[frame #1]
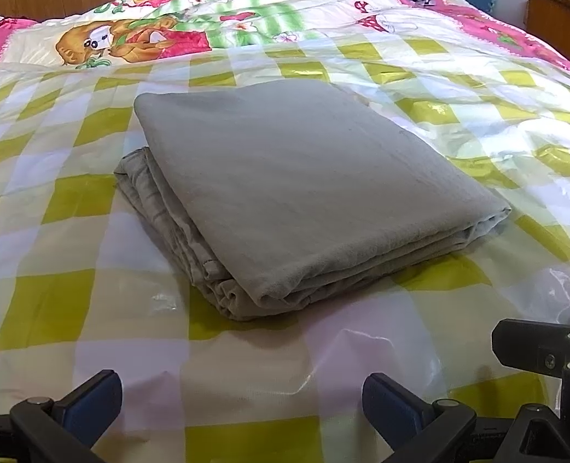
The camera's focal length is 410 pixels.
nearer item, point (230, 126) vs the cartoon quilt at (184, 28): Point (230, 126).
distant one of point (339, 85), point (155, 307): Point (339, 85).
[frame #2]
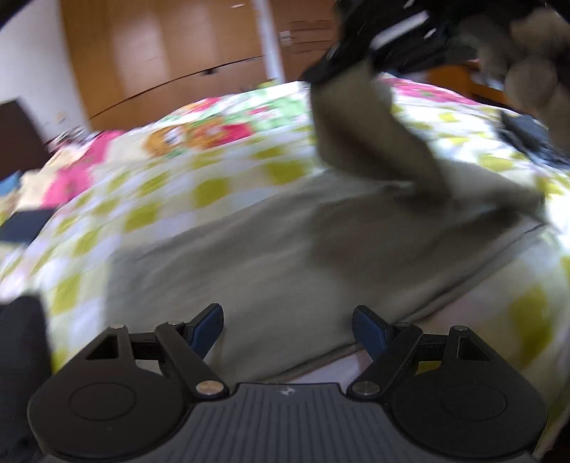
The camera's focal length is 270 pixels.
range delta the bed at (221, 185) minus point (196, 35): -1211 mm.
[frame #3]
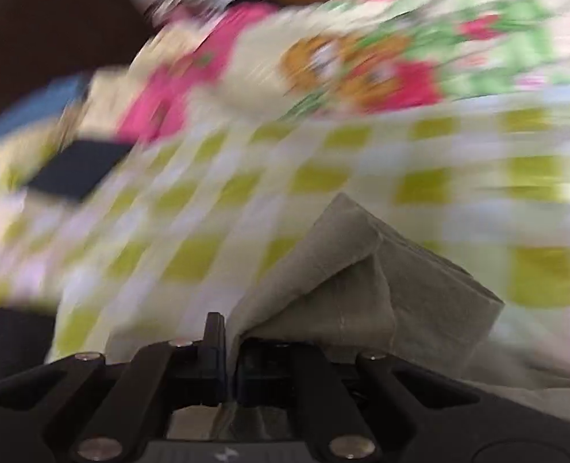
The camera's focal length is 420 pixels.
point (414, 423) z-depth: 63 mm.
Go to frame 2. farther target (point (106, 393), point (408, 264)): Point (408, 264).
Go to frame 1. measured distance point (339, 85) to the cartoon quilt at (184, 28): 399 mm.
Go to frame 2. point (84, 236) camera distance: 347 mm.
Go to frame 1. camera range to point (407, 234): 200 mm.
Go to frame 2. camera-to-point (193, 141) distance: 645 mm.
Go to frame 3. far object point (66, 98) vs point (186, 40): Point (186, 40).
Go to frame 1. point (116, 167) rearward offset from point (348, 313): 120 mm.
